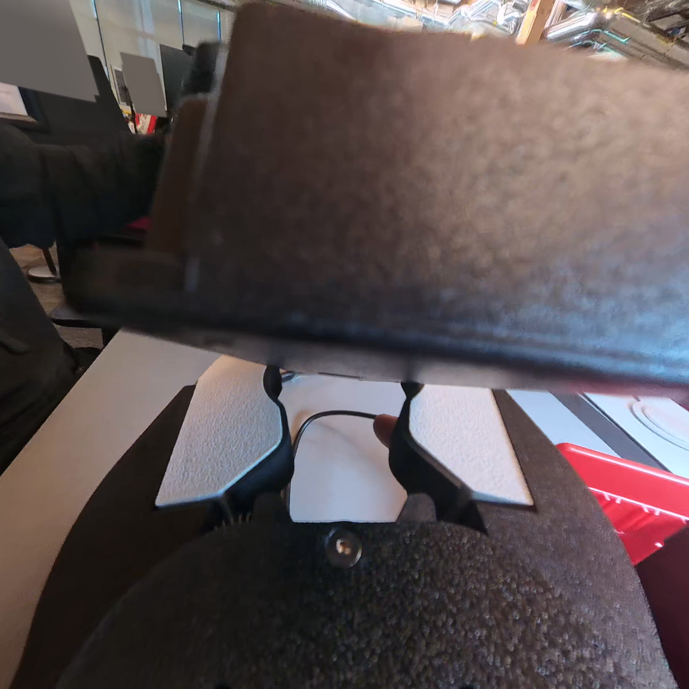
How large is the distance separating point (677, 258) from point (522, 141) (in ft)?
0.082

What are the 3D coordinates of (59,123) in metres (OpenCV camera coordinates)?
(-0.770, -0.597, 0.781)

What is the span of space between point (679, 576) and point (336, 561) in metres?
0.258

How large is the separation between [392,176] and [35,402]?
33.1 cm

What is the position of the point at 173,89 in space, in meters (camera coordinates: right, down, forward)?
(-1.994, -2.979, 3.378)

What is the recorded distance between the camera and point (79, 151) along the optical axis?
376mm

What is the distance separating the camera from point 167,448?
0.232ft

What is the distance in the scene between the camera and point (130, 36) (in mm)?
4163

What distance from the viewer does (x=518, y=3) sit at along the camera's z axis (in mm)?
3196

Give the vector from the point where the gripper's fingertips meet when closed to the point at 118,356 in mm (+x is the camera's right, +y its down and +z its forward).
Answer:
(-238, 21, 161)

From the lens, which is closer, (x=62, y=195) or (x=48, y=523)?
(x=48, y=523)

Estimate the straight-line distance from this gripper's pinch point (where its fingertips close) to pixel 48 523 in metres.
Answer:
0.219

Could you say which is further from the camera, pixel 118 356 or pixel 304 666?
pixel 118 356

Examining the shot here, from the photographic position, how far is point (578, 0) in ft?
9.720

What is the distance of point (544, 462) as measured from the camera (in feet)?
0.222

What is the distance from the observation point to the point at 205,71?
0.245m

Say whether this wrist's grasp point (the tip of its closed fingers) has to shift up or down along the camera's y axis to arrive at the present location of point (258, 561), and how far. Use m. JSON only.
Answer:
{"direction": "down", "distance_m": 0.044}

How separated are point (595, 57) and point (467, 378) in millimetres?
47

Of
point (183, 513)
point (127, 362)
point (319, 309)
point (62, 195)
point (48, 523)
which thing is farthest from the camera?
point (62, 195)

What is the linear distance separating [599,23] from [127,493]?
5.082 metres

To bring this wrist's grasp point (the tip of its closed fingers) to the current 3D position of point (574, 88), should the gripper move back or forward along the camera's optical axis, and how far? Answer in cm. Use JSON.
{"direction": "back", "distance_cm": 10.6}

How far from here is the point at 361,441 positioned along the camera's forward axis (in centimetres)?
27.4

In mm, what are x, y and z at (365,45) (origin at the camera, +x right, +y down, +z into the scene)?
(3, -40, 39)

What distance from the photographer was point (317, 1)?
4.056 m

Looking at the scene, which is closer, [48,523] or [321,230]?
[321,230]

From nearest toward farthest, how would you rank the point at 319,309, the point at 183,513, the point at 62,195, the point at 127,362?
the point at 319,309 → the point at 183,513 → the point at 127,362 → the point at 62,195

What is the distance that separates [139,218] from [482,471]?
54.6 cm
